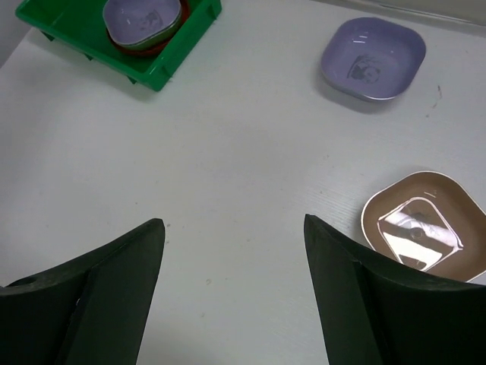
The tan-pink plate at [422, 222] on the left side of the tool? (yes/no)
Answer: no
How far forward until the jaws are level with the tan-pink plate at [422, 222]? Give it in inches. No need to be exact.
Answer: about 6 in
